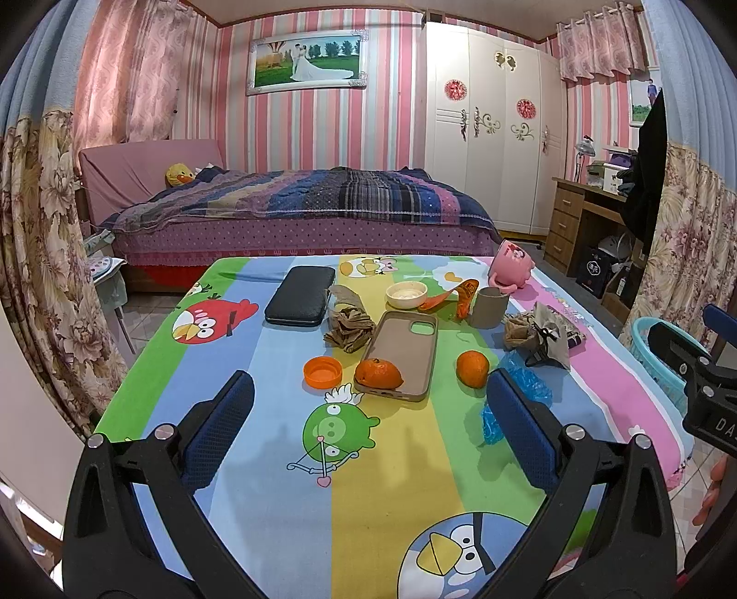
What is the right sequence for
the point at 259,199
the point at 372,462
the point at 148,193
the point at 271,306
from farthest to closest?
the point at 148,193, the point at 259,199, the point at 271,306, the point at 372,462

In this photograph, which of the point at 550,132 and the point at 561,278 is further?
the point at 550,132

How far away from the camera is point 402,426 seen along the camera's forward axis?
23.3cm

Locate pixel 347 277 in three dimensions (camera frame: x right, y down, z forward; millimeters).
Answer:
(-36, -28, 493)

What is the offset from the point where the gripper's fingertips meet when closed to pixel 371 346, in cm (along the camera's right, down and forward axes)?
(0.4, 2.7, 19.9)

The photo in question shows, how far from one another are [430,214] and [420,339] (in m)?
0.923

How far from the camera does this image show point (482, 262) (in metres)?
0.574

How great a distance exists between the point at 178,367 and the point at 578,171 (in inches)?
117.86

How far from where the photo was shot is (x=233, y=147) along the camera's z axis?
8.799 ft

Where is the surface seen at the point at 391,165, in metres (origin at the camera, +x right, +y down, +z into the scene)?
(0.254, -1.390, 2.880)

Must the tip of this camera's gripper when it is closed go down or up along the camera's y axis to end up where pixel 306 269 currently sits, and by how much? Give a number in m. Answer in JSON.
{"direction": "up", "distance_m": 0.075}

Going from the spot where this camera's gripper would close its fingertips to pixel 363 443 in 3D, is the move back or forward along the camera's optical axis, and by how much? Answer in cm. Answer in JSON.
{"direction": "forward", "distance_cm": 8.6}

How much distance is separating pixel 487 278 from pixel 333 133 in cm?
282.9

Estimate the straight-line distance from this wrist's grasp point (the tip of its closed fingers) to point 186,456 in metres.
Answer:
0.090

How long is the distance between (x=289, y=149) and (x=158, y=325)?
2382mm

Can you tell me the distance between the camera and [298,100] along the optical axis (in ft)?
8.193

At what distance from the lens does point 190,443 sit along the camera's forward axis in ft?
0.198

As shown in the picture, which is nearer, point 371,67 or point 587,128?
point 587,128

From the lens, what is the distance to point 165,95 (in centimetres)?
150.9

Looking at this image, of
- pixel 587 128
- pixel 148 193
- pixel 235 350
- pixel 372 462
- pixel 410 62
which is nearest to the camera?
pixel 372 462

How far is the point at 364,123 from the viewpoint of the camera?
2662mm

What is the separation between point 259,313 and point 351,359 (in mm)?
165

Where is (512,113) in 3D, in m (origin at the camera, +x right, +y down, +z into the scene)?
(1.376, -1.718, 2.057)

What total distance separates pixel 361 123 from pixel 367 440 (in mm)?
3116

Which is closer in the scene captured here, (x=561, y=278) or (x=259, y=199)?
(x=259, y=199)

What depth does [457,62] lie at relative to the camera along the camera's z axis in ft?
6.100

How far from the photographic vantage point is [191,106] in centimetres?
203.3
